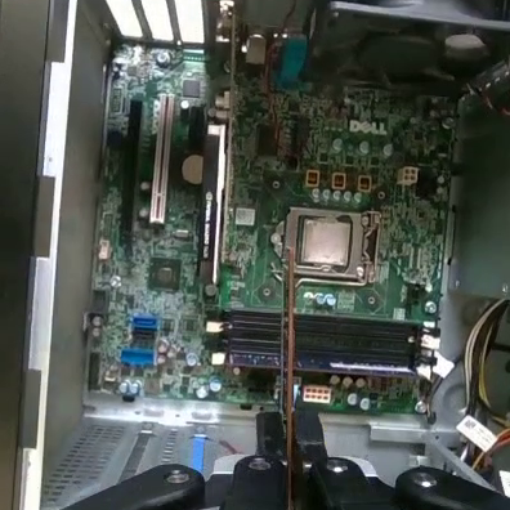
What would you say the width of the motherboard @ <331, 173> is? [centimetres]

24.5

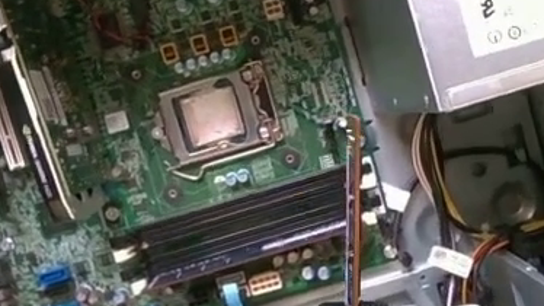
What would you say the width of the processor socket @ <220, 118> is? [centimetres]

5.0

